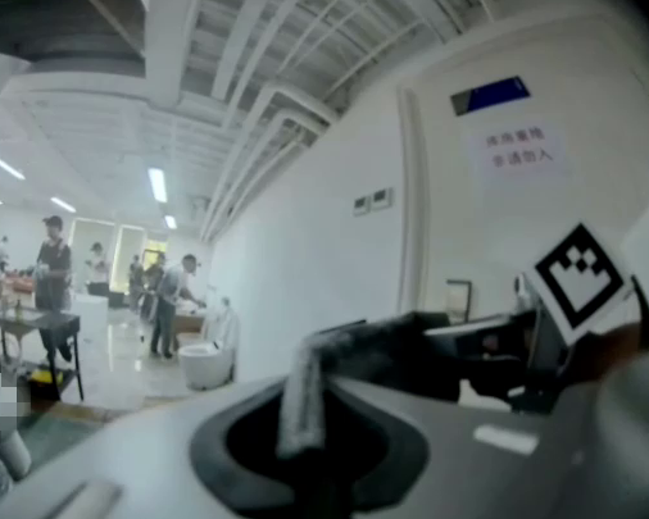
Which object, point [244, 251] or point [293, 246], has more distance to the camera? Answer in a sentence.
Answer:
Point [244, 251] sits farther back.
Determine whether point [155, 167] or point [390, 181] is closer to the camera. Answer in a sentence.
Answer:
It looks like point [390, 181] is nearer.
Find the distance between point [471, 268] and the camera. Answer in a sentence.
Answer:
The depth is 0.49 m.
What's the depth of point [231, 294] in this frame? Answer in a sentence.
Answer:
I'd say 2.63 m.
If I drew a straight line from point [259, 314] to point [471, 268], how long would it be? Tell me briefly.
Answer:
Estimated: 1.60 m.
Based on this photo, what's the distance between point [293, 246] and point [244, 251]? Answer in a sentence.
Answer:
The distance is about 1.32 m.
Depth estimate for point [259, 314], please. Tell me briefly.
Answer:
About 1.64 m from the camera.
